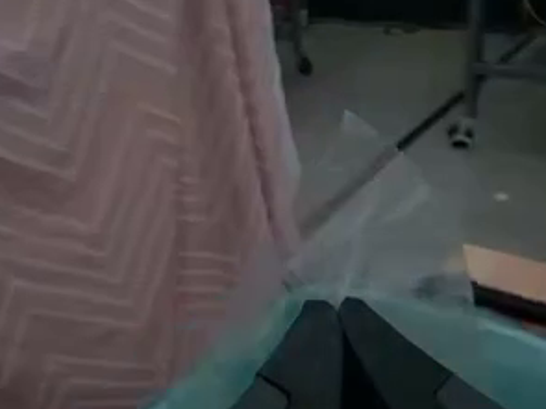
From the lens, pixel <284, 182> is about 148 cm away.
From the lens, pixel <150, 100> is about 112 cm away.
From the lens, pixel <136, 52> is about 108 cm away.
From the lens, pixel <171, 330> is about 127 cm away.
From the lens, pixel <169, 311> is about 125 cm away.
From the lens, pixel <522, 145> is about 277 cm away.
